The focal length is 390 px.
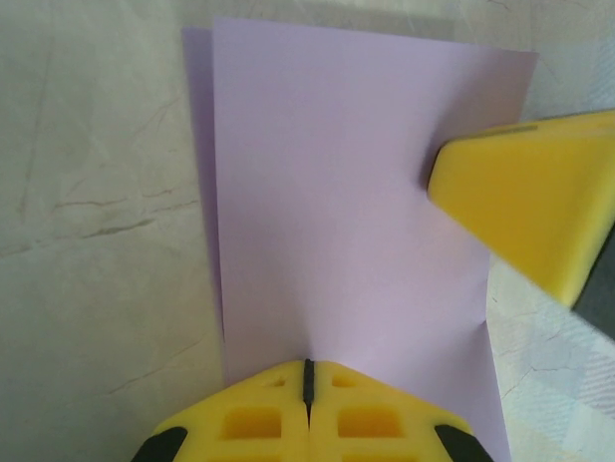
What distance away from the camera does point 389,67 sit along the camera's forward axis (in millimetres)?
74

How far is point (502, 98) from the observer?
3.84 inches

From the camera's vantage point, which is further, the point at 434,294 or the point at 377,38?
the point at 434,294

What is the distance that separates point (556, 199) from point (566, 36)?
7.2 cm

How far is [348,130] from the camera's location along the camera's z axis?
7.2 cm

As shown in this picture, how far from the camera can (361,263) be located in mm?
83

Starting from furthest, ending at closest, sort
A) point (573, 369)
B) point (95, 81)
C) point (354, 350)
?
point (573, 369), point (354, 350), point (95, 81)

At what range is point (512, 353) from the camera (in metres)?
0.151

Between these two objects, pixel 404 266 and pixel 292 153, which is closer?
pixel 292 153

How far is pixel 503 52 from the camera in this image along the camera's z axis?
92mm

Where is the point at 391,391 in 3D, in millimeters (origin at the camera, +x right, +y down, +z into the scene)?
(16, 30, 74)

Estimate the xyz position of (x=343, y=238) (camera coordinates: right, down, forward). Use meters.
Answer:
(0.007, 0.002, 0.078)

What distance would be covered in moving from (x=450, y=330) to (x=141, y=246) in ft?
0.301

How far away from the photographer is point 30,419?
51 millimetres

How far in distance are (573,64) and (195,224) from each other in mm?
125

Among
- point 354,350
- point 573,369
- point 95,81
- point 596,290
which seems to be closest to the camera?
point 95,81

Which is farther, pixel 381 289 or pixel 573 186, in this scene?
pixel 381 289

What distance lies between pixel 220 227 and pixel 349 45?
0.038m

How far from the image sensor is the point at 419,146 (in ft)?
0.276

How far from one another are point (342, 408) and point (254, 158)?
0.150 ft

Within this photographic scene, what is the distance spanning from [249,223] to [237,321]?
0.058ft

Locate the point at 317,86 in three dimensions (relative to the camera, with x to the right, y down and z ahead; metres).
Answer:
(0.002, -0.024, 0.066)

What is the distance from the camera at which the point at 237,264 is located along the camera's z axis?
0.065m
